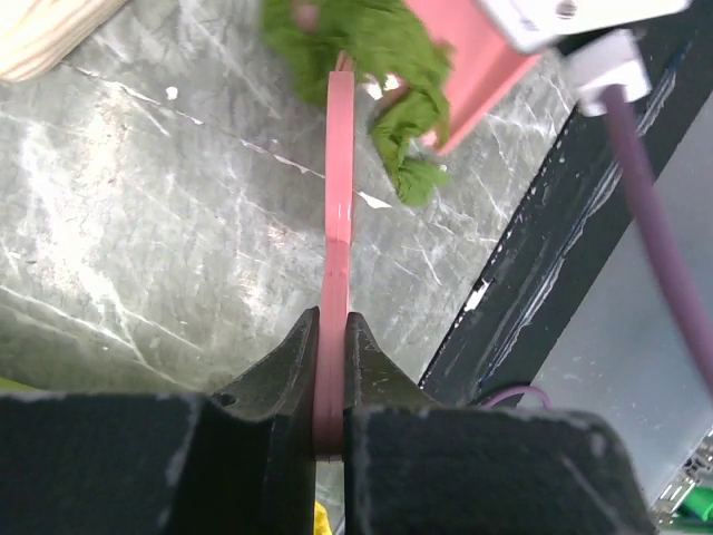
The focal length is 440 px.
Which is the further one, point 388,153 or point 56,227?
point 388,153

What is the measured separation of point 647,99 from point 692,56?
0.045 metres

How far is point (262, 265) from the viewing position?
0.960ft

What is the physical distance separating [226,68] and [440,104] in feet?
0.426

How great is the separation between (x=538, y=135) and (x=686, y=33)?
139mm

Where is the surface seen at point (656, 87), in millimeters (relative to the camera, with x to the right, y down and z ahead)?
(237, -144, 339)

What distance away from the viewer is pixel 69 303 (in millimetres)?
261

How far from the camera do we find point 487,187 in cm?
32.8

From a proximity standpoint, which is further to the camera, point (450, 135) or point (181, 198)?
point (450, 135)

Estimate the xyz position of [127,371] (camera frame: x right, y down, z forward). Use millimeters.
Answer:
(-152, 68, 290)

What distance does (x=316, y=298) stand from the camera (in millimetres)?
316

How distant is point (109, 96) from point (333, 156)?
0.151 metres

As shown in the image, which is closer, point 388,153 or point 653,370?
point 388,153

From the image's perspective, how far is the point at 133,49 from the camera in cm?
22.3

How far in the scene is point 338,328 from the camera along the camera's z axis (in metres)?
0.120

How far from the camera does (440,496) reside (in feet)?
0.101

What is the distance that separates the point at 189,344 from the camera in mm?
297

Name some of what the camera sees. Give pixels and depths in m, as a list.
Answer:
- table (146, 223): 0.258 m
- paper scraps (390, 67): 0.253 m
- thin pink scraper (337, 201): 0.157 m
